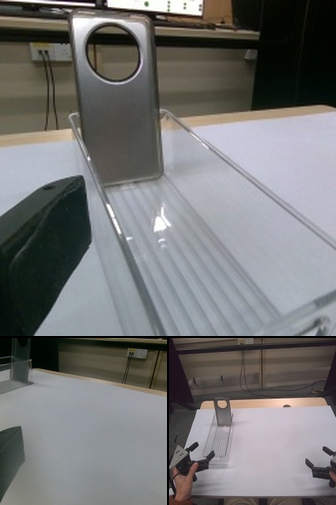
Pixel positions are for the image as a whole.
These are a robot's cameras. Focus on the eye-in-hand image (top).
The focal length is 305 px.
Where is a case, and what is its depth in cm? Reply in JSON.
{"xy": [117, 119], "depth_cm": 30.0}
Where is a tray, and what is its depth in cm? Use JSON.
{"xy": [324, 269], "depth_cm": 16.1}
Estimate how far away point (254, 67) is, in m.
2.043
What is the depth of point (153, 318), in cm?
10.5
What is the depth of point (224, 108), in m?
2.051
